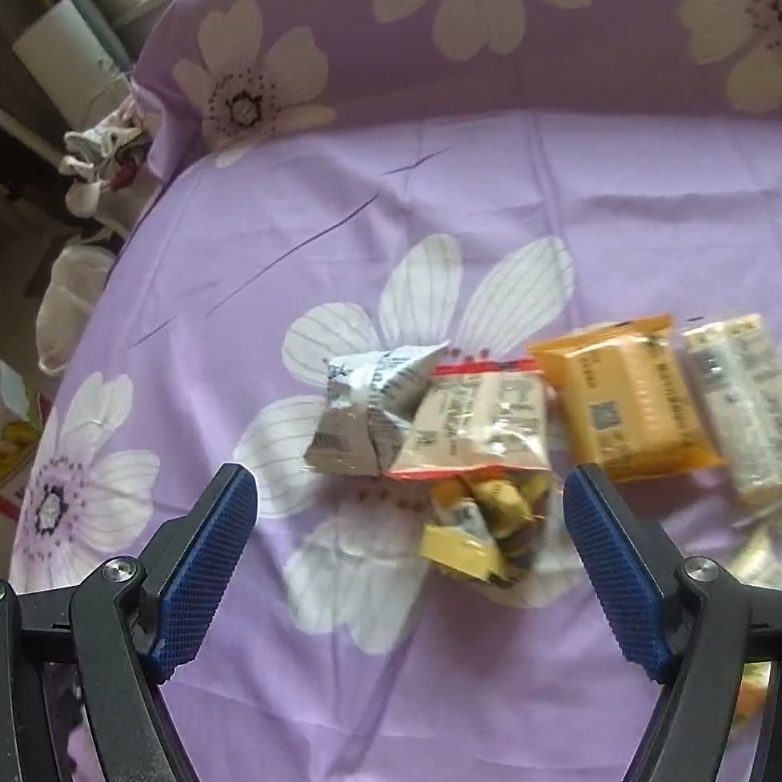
Is the x-value of the orange packet @ 625,404 larger than that of the silver packet @ 373,420 in the image?
=> yes
Which direction, right or left from the camera's perspective, does the orange packet @ 625,404 travel if someone pushes it directly toward the silver packet @ 373,420?
=> left
If the red-edged packet @ 481,424 slid into the pale bar packet @ 749,408, which way would the pale bar packet @ 749,408 get knocked from the camera's view, right or left?
=> right
If you rotated the image a full 360 degrees, which side of the pale bar packet @ 749,408 would the red-edged packet @ 481,424 be on, left or right?
=> left
